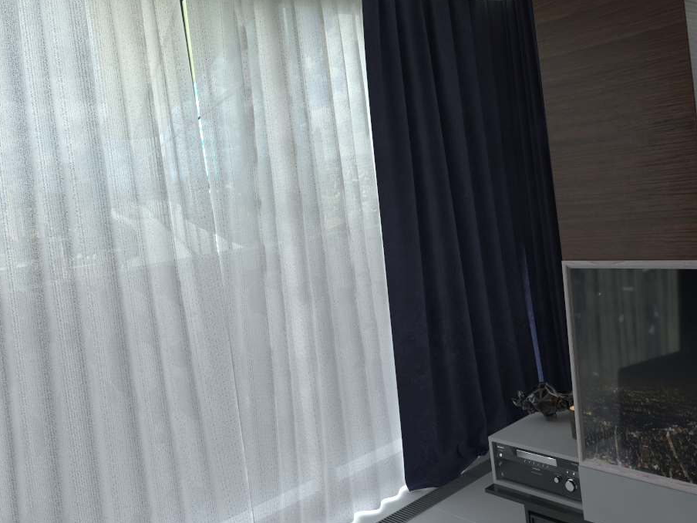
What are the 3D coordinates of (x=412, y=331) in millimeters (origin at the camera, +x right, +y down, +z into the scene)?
(326, 354, 3510)

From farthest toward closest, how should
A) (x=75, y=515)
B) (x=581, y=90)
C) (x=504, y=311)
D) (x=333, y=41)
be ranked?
1. (x=504, y=311)
2. (x=333, y=41)
3. (x=75, y=515)
4. (x=581, y=90)

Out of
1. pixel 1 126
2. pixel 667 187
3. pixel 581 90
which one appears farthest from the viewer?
pixel 1 126

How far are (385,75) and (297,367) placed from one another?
1.53 meters

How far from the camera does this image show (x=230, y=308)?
112 inches

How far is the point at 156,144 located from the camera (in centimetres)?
260

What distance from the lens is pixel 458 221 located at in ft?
12.4

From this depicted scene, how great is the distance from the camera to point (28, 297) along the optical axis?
235 cm

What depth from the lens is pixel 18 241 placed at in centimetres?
235

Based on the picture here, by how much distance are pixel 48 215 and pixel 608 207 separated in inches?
75.3

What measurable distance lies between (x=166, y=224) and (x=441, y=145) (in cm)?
162

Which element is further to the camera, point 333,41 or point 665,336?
point 333,41

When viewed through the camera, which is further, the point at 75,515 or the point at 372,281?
the point at 372,281

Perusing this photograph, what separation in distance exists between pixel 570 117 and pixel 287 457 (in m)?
1.86

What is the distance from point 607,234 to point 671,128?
15.4 inches

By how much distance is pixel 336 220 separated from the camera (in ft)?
10.5

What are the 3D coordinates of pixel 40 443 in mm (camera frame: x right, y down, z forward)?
(-1045, 615, 2397)

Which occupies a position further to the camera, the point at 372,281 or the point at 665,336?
the point at 372,281

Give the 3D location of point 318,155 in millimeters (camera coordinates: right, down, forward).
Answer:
(-144, -501, 3196)

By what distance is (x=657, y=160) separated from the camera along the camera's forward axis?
2027 millimetres

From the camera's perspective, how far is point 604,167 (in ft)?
7.09

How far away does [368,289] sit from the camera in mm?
3348

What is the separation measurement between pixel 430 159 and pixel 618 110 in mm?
1585
